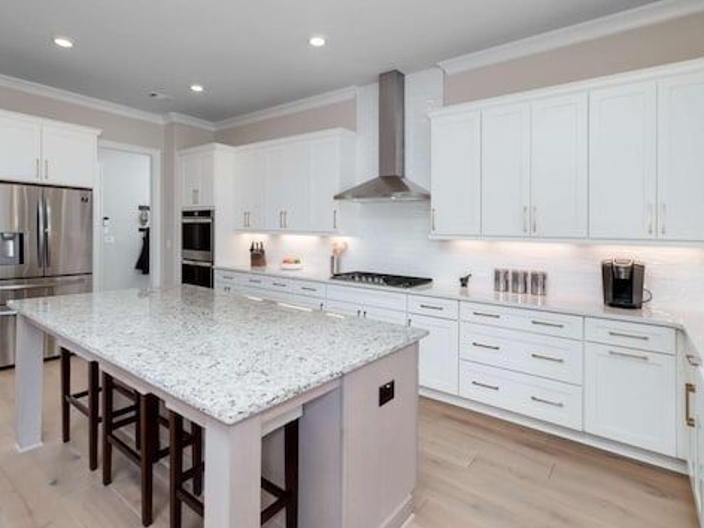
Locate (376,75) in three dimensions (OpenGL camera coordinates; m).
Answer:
(0.22, 1.83, -3.88)

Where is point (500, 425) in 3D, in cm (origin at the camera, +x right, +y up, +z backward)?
(103, -113, -300)

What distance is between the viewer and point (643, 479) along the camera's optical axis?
2.44 m

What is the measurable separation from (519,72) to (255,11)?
2.11 m

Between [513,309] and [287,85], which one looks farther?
[287,85]

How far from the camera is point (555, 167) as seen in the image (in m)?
2.93

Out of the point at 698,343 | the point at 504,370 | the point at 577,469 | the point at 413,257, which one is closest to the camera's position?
the point at 698,343

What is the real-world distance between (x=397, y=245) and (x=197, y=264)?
8.42 feet

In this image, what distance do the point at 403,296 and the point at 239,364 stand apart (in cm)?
214

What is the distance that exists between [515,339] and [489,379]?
0.36 metres

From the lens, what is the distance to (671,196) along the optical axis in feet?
8.49

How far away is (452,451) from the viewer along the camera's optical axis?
2631 millimetres

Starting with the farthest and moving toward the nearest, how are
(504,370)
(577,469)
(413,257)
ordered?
1. (413,257)
2. (504,370)
3. (577,469)

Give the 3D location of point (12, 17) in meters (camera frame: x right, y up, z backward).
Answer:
(-2.42, 1.76, -2.63)

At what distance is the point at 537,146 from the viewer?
2.98 meters

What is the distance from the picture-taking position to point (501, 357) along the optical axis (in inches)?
117

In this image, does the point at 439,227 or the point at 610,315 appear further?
the point at 439,227

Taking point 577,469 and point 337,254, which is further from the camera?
point 337,254

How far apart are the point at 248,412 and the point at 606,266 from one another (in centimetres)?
266

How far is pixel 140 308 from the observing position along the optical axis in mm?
2296

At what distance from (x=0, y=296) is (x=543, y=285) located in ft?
15.4

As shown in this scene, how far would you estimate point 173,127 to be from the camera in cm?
512

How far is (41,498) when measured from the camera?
1.93m
